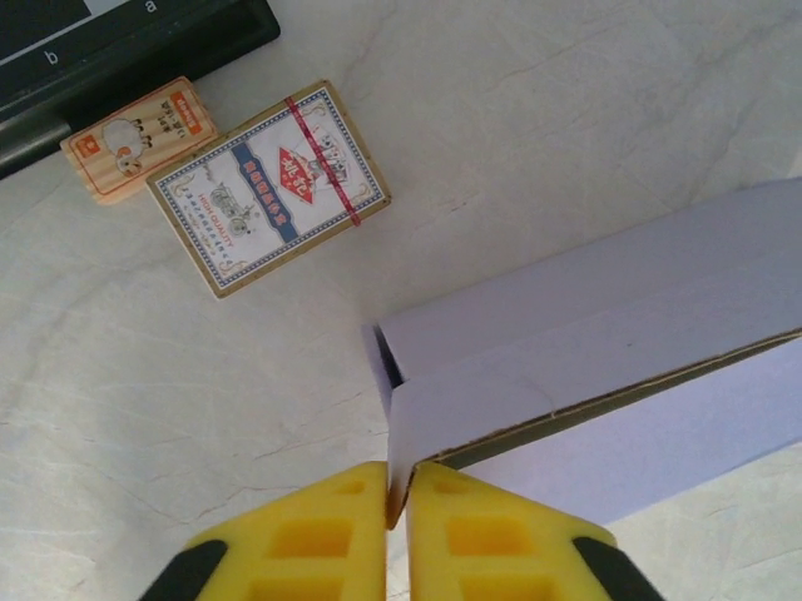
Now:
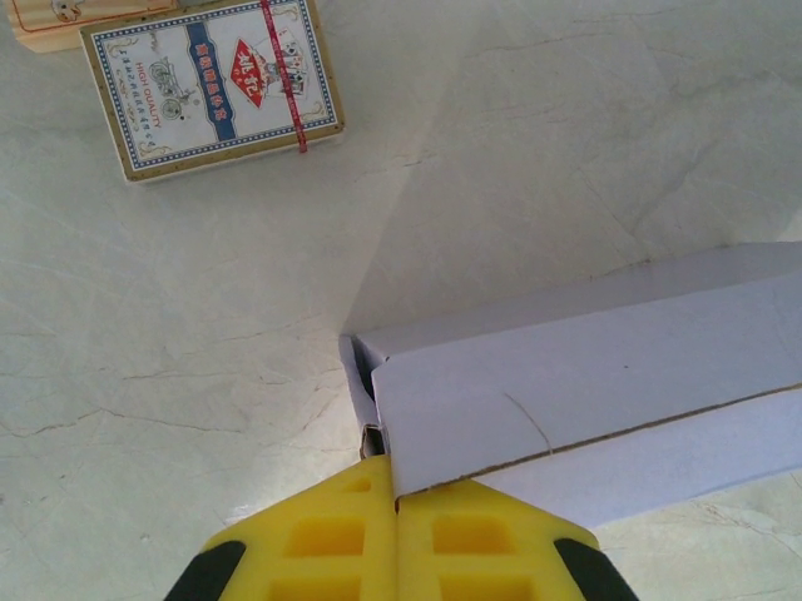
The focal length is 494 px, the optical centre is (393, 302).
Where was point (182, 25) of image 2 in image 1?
[228, 150]
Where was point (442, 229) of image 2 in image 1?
[500, 260]
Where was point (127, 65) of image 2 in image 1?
[191, 200]
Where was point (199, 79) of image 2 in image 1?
[255, 193]
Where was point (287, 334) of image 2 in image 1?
[383, 389]
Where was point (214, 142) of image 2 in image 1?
[281, 245]
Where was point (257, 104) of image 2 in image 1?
[310, 201]
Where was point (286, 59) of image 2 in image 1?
[324, 153]
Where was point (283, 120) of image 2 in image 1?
[336, 209]
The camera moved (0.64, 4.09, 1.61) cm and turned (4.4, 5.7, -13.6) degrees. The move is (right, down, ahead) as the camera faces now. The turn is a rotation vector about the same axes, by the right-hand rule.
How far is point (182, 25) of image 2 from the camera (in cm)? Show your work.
Match in image 1: (228, 150)
Lens distortion: small
Corrected for the turn = (228, 150) rotated by (-4.4, -5.7, 13.6) degrees = (214, 145)
Shift in y = 145 - 25 = 120 px
Pixels from centre = 145 - 302 = -157 px
Depth = (focal length · move down - pixels from centre · move ahead) / shift = (494 · 4.09 - (-157) · 1.61) / 120 = (2020.46 - (-252.77)) / 120 = 2273.23 / 120 = 18.9 cm
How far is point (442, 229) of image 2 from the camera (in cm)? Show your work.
Match in image 1: (500, 260)
Lens distortion: small
Corrected for the turn = (500, 260) rotated by (-4.4, -5.7, 13.6) degrees = (452, 318)
Shift in y = 318 - 229 = 89 px
Pixels from centre = 318 - 302 = 16 px
Depth = (focal length · move down - pixels from centre · move ahead) / shift = (494 · 4.09 - 16 · 1.61) / 89 = (2020.46 - 25.76) / 89 = 1994.7 / 89 = 22.4 cm
